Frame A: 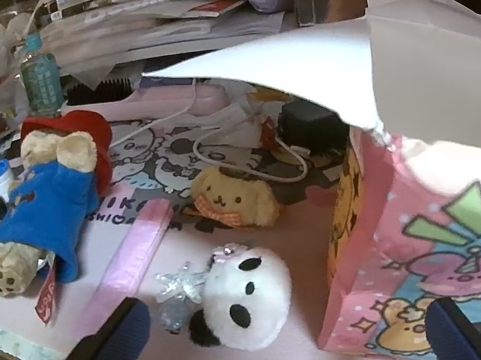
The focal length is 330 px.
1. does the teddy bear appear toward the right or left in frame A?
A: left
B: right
A: left
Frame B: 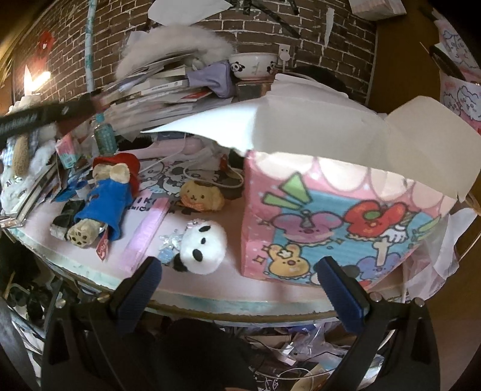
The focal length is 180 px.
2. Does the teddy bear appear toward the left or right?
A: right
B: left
B: left
